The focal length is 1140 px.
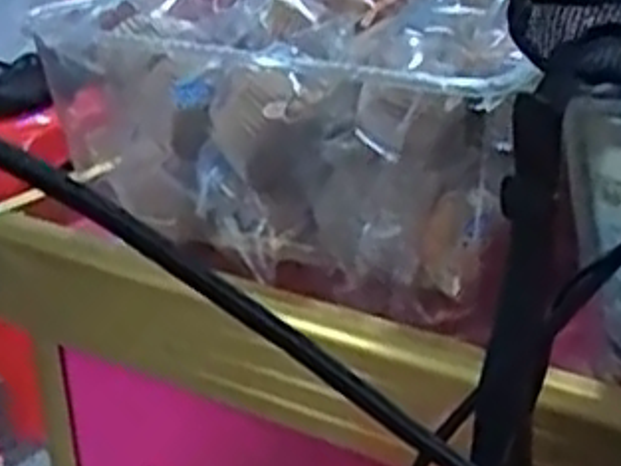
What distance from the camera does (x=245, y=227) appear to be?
633mm

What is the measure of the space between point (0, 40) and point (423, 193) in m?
1.508

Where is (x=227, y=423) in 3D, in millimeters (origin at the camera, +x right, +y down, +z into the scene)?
(-46, 106, 645)

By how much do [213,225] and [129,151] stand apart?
0.067 metres

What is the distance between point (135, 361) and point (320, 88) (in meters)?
0.196

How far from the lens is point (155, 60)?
621 millimetres

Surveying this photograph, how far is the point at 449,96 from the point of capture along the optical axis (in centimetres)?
50.1

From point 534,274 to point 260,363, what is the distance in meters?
0.175

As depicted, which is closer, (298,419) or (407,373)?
(407,373)

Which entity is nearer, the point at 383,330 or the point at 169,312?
the point at 383,330

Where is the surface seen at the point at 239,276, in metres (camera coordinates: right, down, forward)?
(-0.039, 0.024, 0.630)

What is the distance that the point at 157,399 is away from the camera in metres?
0.683

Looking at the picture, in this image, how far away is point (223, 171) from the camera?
0.629 m

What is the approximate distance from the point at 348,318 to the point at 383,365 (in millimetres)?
34

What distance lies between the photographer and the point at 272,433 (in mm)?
621

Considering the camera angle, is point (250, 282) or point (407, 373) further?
point (250, 282)

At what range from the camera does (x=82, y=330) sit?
27.23 inches

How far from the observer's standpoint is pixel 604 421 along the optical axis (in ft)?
1.557

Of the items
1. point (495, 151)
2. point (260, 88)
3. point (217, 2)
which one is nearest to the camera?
point (495, 151)

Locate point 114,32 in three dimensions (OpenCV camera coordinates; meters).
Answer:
(-0.107, -0.110, 0.633)

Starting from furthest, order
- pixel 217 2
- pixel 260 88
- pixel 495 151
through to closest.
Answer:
pixel 217 2
pixel 260 88
pixel 495 151

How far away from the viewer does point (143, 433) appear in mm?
701

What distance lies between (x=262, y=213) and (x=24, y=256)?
15.6 centimetres
